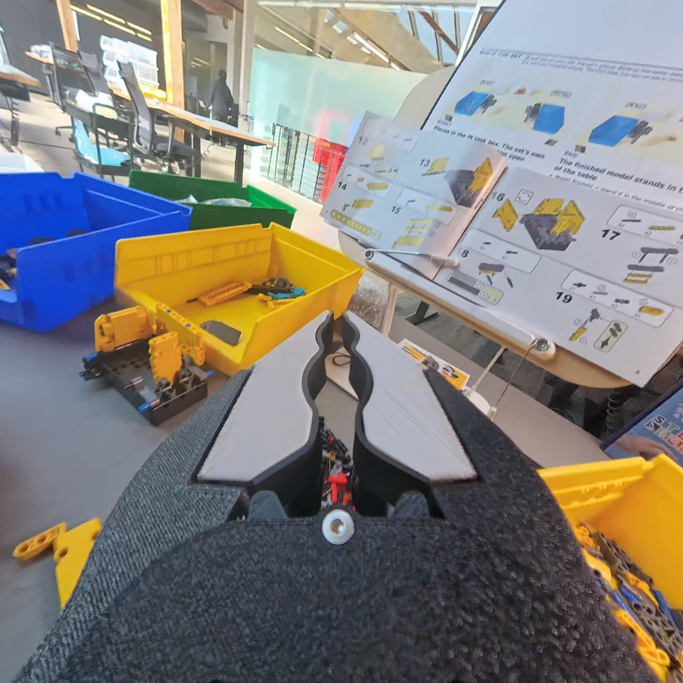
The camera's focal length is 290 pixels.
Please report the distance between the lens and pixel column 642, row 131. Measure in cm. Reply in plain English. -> Measured from the camera, pixel column 642, row 131 is 23.6 centimetres away.
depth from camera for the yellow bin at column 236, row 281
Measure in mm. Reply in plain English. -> The distance from the camera to the yellow bin at column 236, row 281 is 521 millimetres.
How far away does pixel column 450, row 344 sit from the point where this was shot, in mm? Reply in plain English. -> Pixel column 450, row 344 has a depth from the camera of 2038 millimetres.
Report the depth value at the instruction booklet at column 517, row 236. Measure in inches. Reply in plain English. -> Along the camera's viewing axis, the instruction booklet at column 517, row 236 is 10.5 inches out.
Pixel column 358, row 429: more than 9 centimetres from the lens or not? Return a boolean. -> False
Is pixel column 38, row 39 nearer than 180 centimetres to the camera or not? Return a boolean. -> False
